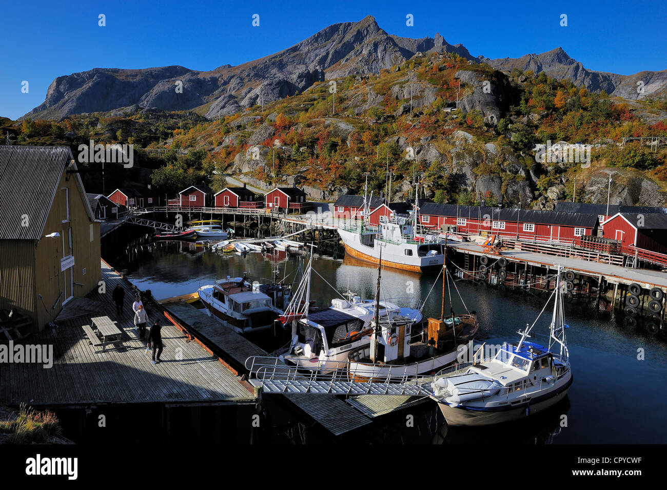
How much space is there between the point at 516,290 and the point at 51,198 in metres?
33.0

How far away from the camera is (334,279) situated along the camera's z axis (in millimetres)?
40969

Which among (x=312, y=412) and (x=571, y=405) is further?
(x=571, y=405)

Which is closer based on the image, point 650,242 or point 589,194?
point 650,242

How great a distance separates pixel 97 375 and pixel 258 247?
131ft

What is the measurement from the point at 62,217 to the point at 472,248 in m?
37.3

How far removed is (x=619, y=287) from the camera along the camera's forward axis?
33.0 meters

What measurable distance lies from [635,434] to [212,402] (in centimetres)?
1492

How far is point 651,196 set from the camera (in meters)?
61.4

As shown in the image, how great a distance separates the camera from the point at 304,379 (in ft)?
56.0

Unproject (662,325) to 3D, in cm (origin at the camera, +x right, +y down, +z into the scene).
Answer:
(2065, 504, 2802)

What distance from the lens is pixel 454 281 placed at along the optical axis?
3872 cm

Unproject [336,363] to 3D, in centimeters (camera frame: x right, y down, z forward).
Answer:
(12, 490, 1852)

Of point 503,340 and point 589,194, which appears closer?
point 503,340

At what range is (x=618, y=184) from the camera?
208ft

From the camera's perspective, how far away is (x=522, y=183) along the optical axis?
71312 mm

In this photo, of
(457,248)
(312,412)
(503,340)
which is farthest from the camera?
(457,248)

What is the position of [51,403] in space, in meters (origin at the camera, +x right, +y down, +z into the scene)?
(-7.43, 4.17, 11.74)

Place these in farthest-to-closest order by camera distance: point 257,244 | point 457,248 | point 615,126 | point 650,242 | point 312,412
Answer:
1. point 615,126
2. point 257,244
3. point 457,248
4. point 650,242
5. point 312,412

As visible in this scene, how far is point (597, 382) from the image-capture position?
20016 millimetres

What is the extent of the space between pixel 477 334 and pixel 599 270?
15624mm

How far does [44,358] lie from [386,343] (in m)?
12.2

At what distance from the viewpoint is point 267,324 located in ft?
78.5
